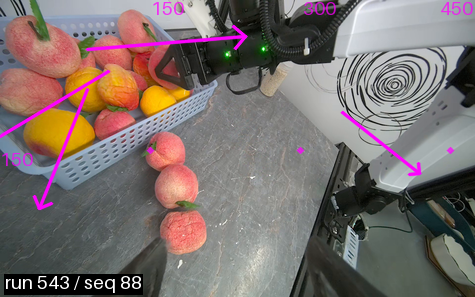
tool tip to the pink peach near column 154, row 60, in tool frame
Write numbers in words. left six inches, up three inches, forward eleven inches
